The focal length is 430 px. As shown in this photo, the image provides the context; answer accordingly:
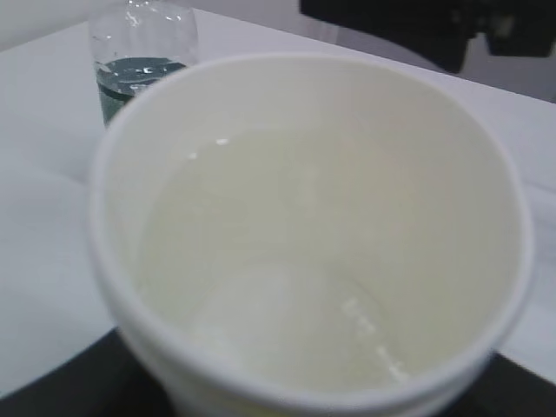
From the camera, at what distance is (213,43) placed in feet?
1.721

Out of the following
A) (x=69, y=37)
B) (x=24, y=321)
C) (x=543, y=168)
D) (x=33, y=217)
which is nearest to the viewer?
(x=24, y=321)

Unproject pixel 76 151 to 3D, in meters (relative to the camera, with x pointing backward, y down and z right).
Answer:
(-0.333, -0.033, -0.156)

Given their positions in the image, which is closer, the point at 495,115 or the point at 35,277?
the point at 35,277

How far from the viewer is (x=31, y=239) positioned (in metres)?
0.262

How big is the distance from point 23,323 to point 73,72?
0.292 metres

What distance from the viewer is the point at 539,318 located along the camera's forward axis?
0.861 feet

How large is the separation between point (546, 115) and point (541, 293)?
0.284 metres

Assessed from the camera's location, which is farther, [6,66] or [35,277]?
[6,66]

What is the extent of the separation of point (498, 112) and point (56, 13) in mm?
513

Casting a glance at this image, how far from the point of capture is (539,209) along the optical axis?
348mm

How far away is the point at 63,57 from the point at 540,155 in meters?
0.487

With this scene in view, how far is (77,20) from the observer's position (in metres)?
0.531

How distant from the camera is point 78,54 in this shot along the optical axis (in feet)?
1.516

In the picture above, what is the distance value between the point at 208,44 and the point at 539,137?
1.244 ft

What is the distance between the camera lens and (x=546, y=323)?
260 millimetres

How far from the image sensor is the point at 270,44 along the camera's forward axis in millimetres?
542

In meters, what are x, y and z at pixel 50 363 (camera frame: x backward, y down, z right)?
(-0.205, 0.080, -0.108)

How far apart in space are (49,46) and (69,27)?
0.065m

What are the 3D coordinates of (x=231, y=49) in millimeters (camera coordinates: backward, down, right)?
(-516, -174, -56)

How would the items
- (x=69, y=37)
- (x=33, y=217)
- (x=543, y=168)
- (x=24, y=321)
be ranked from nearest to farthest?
(x=24, y=321), (x=33, y=217), (x=543, y=168), (x=69, y=37)

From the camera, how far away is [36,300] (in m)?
0.230

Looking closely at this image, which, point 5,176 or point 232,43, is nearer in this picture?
point 5,176
